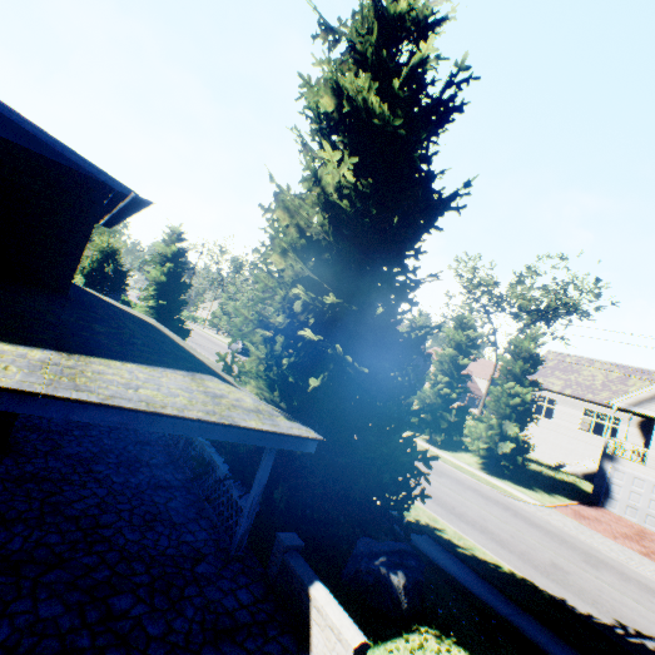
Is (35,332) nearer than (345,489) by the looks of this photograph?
Yes

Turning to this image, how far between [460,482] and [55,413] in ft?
69.7

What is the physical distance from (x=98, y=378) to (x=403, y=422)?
26.3ft

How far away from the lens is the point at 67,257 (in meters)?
10.1

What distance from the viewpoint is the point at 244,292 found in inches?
2949

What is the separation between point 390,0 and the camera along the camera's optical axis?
8909 mm

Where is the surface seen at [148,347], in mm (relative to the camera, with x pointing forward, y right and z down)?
(9371, -4071, 433)

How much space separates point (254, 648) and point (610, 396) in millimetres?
35706

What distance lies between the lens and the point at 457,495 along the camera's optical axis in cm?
1965

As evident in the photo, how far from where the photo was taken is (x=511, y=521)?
18184 mm

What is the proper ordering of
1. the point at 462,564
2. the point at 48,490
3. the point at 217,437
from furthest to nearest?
the point at 462,564 → the point at 48,490 → the point at 217,437

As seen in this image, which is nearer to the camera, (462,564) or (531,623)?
(531,623)

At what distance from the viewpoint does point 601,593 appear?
1341 cm

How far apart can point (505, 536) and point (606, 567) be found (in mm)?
4440

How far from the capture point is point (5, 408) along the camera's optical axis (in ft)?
19.1

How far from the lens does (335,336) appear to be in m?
11.2

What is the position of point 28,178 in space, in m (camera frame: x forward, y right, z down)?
(9.50, -6.97, -3.50)

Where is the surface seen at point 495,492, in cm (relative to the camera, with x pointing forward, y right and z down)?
(2277, 954, 930)

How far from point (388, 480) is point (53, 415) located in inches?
264

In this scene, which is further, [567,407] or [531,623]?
[567,407]

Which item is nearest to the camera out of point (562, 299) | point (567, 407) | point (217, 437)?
point (217, 437)

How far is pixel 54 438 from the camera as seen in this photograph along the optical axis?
461 inches

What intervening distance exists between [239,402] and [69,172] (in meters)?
7.09
